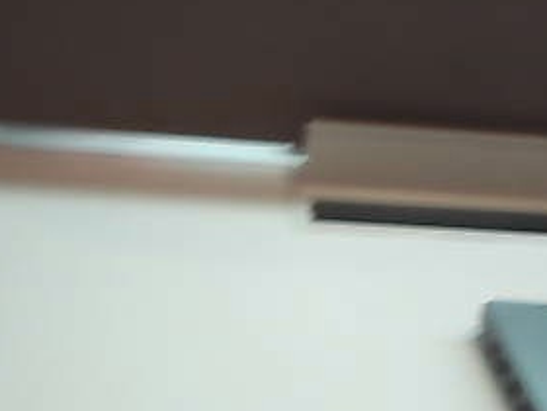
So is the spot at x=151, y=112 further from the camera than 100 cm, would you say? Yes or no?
no
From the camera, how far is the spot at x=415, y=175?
The scene depth at the spot at x=415, y=175 is 77.7 cm.
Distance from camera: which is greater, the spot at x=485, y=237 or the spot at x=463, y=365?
Depth comparison of the spot at x=485, y=237 and the spot at x=463, y=365: the farther is the spot at x=485, y=237.
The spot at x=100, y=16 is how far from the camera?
The range from the camera to the spot at x=100, y=16 is 74.6 cm.
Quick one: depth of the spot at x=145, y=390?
The distance from the camera to the spot at x=145, y=390 is 45.3 cm.
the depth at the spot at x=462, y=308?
Relative to the camera, the spot at x=462, y=308 sits at a depth of 57.2 cm.
